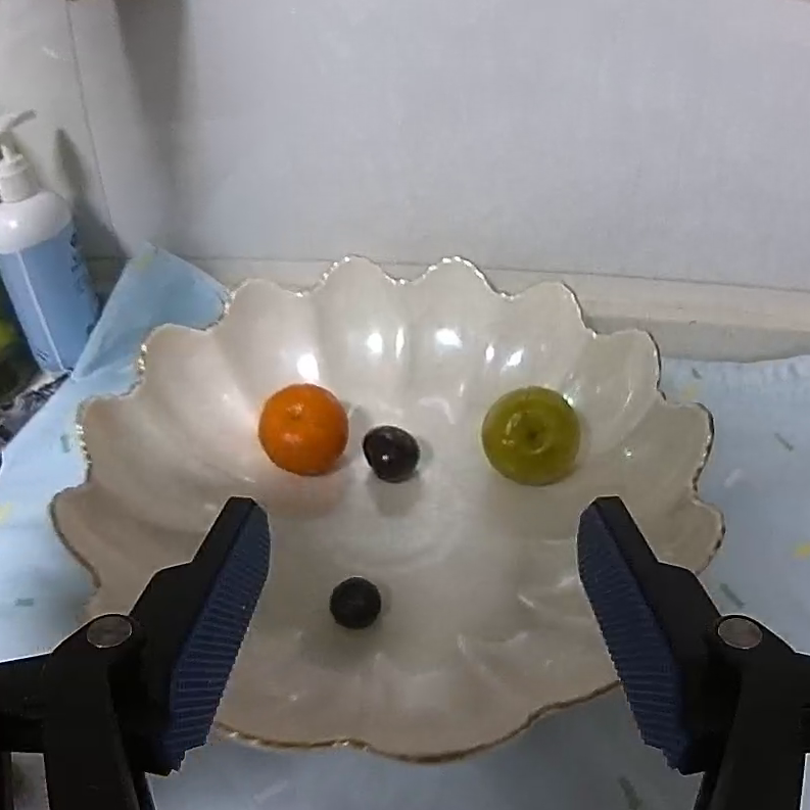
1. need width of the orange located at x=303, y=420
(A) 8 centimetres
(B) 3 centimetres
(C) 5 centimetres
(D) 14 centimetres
(C) 5 centimetres
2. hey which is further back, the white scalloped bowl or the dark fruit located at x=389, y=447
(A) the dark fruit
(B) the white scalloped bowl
(A) the dark fruit
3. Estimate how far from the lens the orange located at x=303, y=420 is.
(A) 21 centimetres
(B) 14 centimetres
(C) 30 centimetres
(C) 30 centimetres
